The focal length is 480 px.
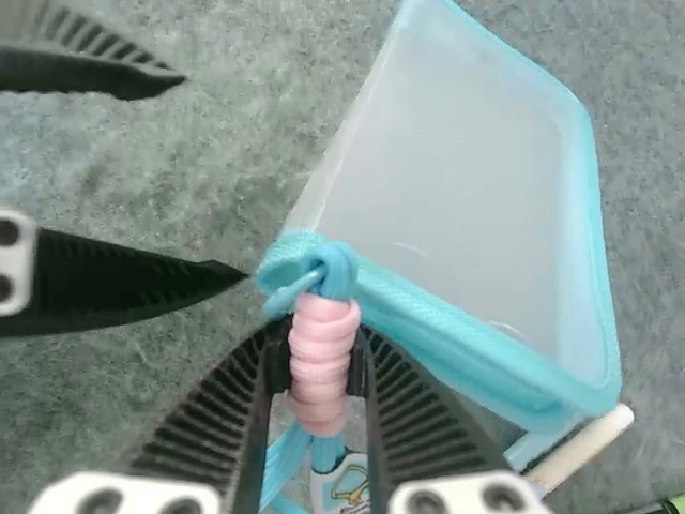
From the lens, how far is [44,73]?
0.130 metres

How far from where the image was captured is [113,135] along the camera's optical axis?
0.248 metres

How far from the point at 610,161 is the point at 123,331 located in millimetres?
286

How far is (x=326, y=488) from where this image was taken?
0.141 m

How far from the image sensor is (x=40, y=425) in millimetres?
213

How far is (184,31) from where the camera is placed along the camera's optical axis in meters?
0.267

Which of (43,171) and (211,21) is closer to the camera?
(43,171)

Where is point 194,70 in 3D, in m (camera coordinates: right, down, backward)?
(-0.086, -0.102, -0.263)

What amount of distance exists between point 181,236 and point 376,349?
0.502ft

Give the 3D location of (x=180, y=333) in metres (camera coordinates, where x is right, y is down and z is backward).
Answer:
(-0.082, 0.036, -0.231)

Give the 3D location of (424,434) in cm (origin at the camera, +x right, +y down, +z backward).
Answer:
(1.3, 3.3, -9.0)

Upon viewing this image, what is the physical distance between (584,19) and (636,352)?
212 millimetres

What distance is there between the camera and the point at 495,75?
270 mm

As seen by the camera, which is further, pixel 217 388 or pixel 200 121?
pixel 200 121

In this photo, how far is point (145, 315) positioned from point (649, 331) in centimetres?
26.4

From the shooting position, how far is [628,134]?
29.9cm

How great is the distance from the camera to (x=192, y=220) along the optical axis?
0.244 metres

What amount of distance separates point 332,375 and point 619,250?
227 mm

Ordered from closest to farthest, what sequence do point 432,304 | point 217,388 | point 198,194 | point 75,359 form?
point 217,388 → point 432,304 → point 75,359 → point 198,194

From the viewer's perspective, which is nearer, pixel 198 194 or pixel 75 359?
pixel 75 359

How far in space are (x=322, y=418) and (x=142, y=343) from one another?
13.8cm

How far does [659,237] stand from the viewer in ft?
0.937

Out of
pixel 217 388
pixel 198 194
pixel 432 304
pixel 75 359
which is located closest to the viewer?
pixel 217 388
